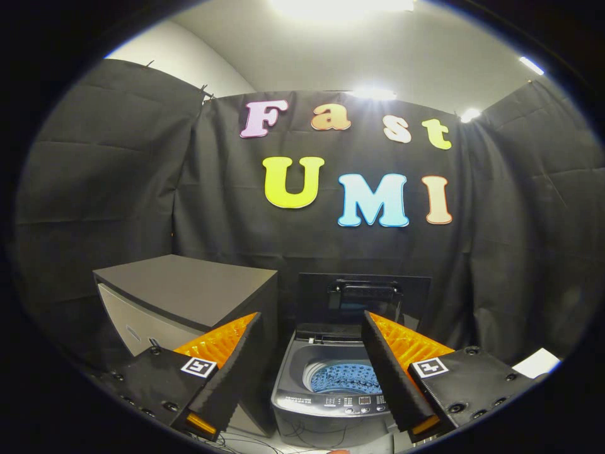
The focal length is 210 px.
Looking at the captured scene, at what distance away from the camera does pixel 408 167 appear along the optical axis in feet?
3.34

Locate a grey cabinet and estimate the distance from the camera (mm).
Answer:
(174, 299), 289 mm

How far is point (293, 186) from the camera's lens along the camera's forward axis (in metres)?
1.09

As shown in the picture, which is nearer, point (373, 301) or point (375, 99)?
point (373, 301)

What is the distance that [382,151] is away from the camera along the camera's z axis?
3.419 ft

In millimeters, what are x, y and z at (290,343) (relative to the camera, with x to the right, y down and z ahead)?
(-38, 362, 475)

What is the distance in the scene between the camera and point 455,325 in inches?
33.95

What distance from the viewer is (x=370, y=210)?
101.5cm

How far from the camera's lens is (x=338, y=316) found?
508 mm

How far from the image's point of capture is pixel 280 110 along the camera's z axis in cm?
111.2

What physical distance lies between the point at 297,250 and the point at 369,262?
1.256 feet

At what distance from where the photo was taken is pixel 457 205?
95.5 centimetres

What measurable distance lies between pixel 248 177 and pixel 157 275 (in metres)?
0.82

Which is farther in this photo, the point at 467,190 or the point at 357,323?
the point at 467,190

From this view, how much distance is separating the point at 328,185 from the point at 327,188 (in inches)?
0.80

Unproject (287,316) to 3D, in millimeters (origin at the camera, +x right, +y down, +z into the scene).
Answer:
(-89, 555, 1026)

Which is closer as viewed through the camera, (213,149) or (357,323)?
(357,323)

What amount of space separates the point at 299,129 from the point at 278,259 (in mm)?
866

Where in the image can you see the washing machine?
[332, 393]
